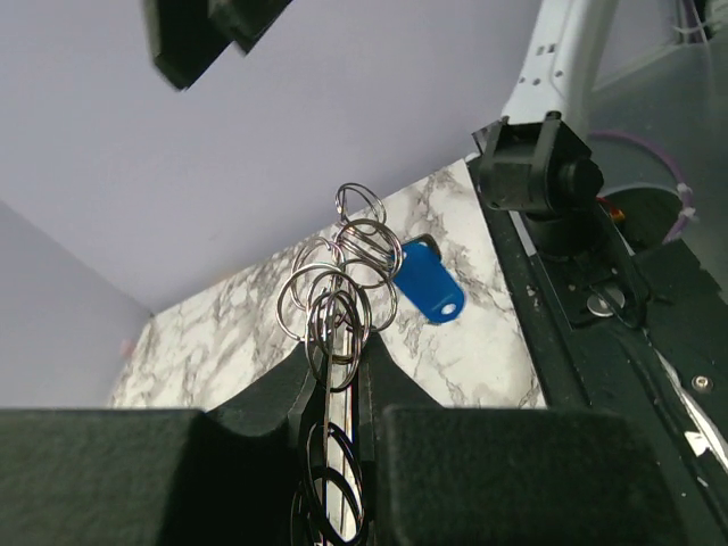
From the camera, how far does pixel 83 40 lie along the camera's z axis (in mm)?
602

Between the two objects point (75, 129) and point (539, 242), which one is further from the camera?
point (75, 129)

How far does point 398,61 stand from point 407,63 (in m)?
0.013

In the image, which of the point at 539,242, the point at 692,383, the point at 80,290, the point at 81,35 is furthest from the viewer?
the point at 80,290

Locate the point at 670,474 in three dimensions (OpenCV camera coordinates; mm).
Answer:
(201, 130, 292)

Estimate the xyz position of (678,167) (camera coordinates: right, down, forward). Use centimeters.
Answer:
(31.6, -11.3, 44.8)

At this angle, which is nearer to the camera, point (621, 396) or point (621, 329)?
point (621, 396)

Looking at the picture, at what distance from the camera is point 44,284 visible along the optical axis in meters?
0.775

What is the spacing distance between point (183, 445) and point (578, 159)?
0.382 m

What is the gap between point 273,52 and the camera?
61.5 cm

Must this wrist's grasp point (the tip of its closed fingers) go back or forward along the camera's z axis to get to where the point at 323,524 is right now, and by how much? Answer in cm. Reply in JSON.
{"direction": "back", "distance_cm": 6.3}

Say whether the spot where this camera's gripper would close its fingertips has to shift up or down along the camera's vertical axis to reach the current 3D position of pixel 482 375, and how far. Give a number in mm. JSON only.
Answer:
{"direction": "down", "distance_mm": 72}

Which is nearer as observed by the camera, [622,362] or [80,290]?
[622,362]

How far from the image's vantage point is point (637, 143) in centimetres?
50.1

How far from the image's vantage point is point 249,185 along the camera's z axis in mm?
756

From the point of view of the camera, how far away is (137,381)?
775mm

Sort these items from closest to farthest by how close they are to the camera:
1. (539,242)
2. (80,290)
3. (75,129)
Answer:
(539,242), (75,129), (80,290)

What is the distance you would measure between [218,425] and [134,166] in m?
0.809

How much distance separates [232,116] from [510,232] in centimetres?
44.7

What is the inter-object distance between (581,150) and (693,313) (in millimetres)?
157

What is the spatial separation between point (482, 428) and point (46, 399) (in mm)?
871

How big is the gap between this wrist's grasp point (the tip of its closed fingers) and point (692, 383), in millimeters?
296

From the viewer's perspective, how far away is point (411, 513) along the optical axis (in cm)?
2.9

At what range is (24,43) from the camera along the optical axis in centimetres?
60.5

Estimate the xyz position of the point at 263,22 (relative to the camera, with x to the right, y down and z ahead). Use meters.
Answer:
(-0.033, -0.080, 0.139)

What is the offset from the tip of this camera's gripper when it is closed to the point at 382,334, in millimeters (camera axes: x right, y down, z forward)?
(24, 47, 373)

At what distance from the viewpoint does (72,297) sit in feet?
2.661
